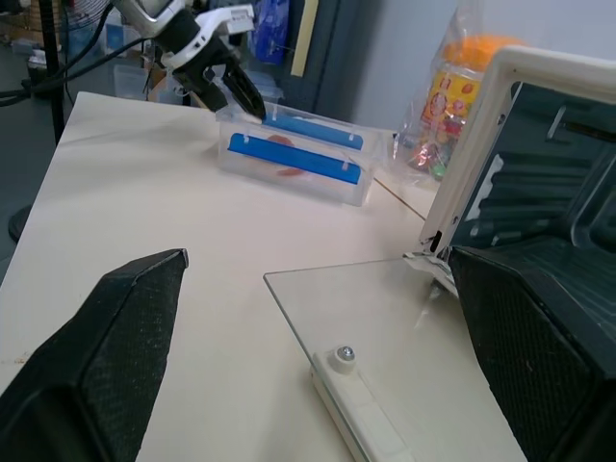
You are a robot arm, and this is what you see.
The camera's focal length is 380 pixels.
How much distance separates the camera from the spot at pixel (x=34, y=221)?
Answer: ~28.4 cm
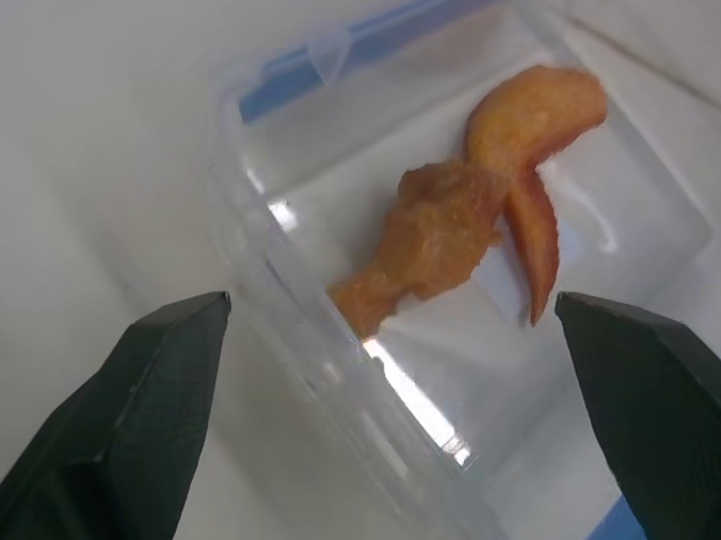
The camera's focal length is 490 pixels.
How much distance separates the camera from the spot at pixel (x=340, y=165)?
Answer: ~15.8 cm
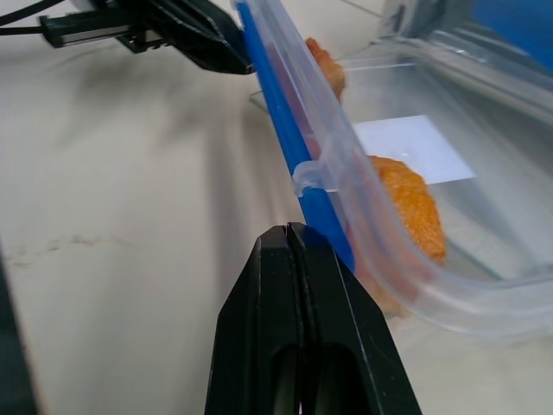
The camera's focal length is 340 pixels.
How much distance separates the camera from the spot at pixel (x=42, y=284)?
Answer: ~15.5 cm
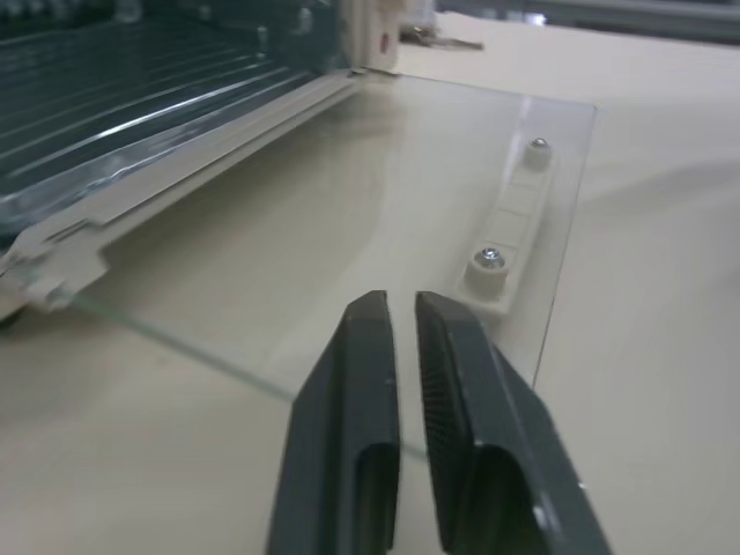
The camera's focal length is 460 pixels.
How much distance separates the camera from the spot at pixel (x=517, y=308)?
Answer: ~16.6 cm
